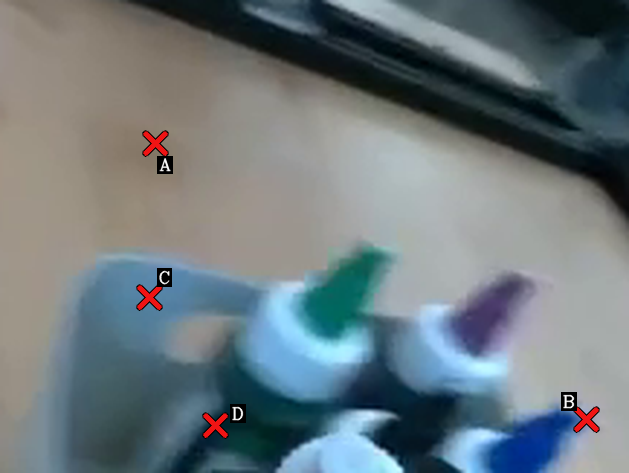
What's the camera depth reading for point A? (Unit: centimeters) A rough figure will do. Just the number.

44

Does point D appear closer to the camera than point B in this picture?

Yes

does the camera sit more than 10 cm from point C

Yes

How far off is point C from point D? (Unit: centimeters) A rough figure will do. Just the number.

4

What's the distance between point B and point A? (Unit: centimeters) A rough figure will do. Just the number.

25

